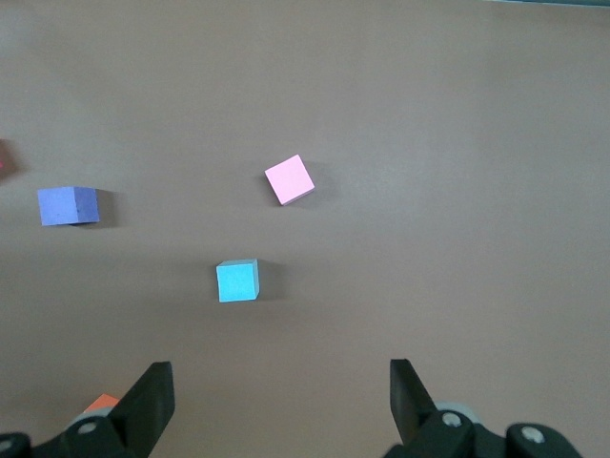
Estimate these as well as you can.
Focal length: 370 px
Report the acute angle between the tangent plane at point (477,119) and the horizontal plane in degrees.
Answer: 0°
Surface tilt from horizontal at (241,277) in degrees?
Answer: 1°
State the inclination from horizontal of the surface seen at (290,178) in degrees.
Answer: 1°
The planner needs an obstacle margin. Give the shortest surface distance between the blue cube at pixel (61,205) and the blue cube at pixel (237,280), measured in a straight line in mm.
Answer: 233 millimetres
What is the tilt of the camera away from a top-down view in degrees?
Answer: 4°
